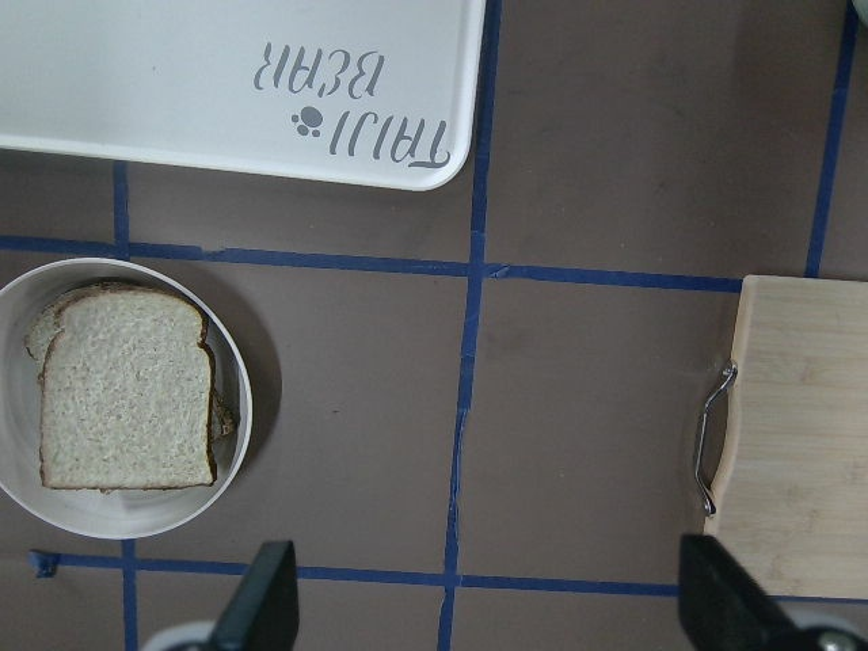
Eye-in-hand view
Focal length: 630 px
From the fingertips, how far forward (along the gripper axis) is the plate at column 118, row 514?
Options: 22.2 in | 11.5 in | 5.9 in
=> 11.5 in
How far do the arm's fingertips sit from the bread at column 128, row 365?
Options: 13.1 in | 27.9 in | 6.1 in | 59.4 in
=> 13.1 in
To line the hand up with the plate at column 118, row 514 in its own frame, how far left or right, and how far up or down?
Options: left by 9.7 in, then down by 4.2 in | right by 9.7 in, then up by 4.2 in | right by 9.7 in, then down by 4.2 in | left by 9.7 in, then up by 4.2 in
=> left by 9.7 in, then down by 4.2 in
